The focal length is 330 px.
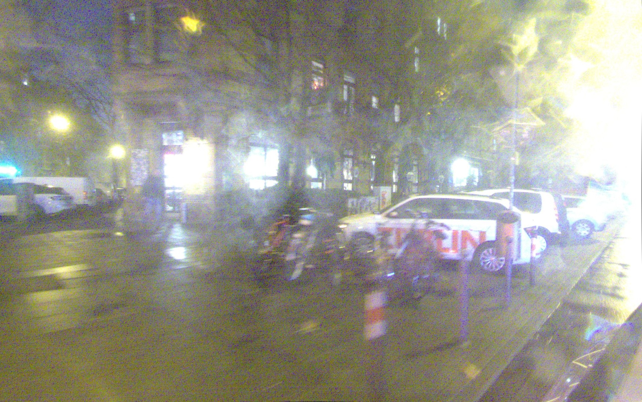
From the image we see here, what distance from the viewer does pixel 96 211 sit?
18.4 meters

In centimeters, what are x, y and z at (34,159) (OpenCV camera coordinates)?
(-4240, -544, 4990)

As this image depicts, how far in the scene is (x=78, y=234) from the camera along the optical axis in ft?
29.6

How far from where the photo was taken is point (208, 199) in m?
12.1

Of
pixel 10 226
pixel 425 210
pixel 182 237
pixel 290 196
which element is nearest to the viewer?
pixel 425 210

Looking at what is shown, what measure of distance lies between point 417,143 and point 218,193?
1505 cm

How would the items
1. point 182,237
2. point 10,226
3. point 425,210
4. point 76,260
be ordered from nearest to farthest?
point 425,210 < point 76,260 < point 182,237 < point 10,226

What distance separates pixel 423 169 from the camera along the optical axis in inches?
908

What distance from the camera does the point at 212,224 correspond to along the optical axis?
11.3 metres

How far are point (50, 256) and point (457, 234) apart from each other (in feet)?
25.8

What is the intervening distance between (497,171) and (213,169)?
31.9m

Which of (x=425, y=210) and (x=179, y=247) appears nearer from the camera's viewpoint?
(x=425, y=210)

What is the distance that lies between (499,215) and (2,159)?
55695mm

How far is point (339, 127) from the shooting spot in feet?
29.4

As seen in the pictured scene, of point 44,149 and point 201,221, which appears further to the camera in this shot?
point 44,149

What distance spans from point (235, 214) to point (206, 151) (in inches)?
109

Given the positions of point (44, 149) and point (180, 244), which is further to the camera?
point (44, 149)

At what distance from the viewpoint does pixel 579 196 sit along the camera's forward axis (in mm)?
12200

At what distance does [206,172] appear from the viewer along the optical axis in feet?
39.9

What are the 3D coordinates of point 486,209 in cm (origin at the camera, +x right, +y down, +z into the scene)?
(323, 23, 632)

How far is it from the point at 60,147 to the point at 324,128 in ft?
224

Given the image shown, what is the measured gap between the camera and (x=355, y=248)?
7.05m

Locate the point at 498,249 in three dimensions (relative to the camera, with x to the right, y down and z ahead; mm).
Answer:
(2933, 810, 5362)
